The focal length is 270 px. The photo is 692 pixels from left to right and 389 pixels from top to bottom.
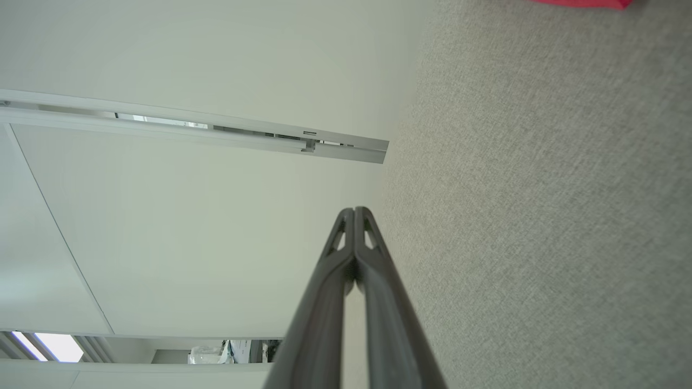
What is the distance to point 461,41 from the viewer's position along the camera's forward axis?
0.802 ft

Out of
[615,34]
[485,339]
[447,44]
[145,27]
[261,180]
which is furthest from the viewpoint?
[261,180]

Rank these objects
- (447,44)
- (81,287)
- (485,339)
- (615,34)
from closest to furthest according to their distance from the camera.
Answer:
(615,34), (485,339), (447,44), (81,287)

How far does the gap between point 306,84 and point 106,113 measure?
520mm

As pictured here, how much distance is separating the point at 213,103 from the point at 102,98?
0.271 meters

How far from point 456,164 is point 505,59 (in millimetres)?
84

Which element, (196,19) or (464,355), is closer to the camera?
(464,355)

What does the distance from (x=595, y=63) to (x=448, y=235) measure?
14.8 centimetres

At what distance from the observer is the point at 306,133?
2.426 ft

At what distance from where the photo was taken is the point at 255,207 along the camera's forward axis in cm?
86.3

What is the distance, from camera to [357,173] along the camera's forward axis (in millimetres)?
822

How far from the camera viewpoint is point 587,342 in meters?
0.122

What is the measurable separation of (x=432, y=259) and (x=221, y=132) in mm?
669

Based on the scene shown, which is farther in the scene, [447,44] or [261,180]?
[261,180]

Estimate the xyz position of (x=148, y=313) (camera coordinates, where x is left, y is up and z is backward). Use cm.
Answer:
(82.1, -50.6, -109.9)

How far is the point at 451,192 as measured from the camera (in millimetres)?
232

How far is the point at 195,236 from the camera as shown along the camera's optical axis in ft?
2.974

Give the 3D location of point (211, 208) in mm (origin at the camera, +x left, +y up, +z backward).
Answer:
(423, -51, -850)

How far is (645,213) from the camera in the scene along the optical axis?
105 mm

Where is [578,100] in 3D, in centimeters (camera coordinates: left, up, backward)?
(-12.1, 4.8, -13.5)

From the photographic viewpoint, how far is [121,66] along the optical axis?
0.610 meters

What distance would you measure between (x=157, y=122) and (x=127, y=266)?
59.9 cm
